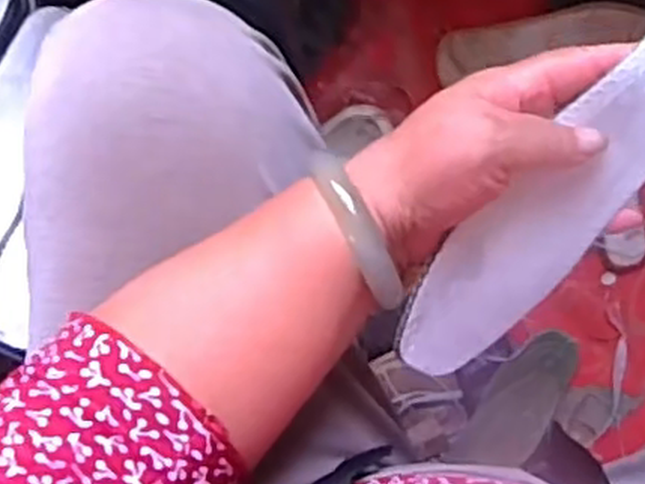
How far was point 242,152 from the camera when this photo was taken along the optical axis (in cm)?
40.1

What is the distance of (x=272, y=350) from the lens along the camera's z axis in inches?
14.31

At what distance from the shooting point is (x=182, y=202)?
389mm

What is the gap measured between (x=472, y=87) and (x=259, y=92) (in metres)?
0.102

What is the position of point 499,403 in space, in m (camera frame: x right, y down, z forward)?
(0.174, 0.158, 0.817)

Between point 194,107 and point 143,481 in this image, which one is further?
point 194,107

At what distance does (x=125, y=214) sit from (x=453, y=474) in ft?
0.644

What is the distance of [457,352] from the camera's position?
1.343 ft

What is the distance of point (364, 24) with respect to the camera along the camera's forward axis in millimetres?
862

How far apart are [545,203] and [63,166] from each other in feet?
0.675

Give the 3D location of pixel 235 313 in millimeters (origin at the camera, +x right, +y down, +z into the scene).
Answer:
(-34, 30, 360)

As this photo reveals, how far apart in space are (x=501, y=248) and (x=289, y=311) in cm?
10.2

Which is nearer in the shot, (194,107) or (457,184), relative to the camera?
(457,184)

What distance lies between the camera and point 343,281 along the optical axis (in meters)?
0.370

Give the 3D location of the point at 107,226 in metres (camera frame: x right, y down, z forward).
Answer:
(-0.087, -0.004, 0.387)

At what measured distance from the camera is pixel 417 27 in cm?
86.9

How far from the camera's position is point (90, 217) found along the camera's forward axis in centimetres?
38.9

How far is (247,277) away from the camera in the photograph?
36.2cm

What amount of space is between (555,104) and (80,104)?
7.75 inches

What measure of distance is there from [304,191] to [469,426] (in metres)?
0.512
